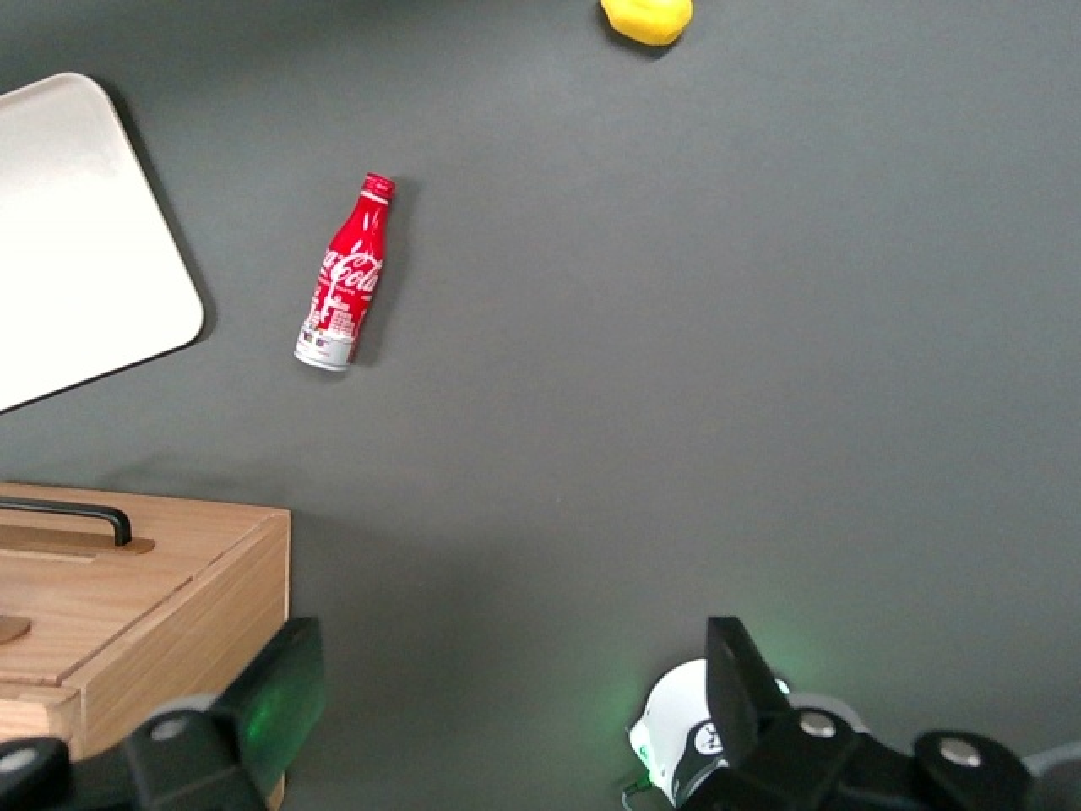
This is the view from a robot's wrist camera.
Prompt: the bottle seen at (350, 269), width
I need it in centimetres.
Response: 5.1 centimetres

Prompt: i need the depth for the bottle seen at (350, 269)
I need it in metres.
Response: 0.596 metres

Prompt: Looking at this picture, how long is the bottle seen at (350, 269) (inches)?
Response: 7.4 inches

